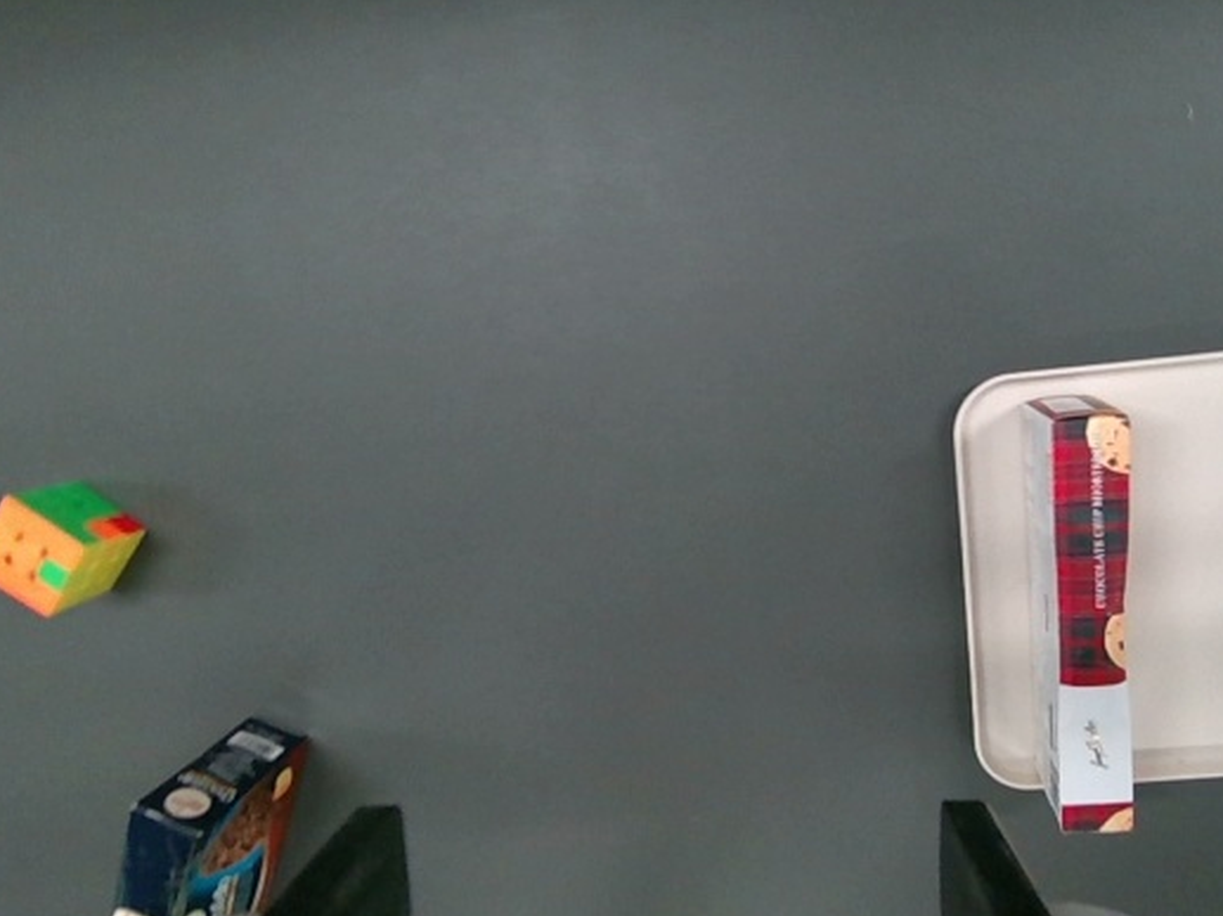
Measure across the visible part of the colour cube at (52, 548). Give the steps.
True size ≈ 8.1 cm
Edge pixels: (19, 599), (93, 489)
Size in the image = √((93 − 19)² + (599 − 489)²) = 133 px
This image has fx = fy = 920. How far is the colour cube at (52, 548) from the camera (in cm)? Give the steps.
Distance = focal length × true size ÷ size in the image = 920 × 8.1 ÷ 133 = 56.0 cm
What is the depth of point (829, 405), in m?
0.556
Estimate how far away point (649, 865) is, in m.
0.629
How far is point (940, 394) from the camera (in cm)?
54.9
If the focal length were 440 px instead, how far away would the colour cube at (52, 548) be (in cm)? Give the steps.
Distance = focal length × true size ÷ size in the image = 440 × 8.1 ÷ 133 = 26.8 cm
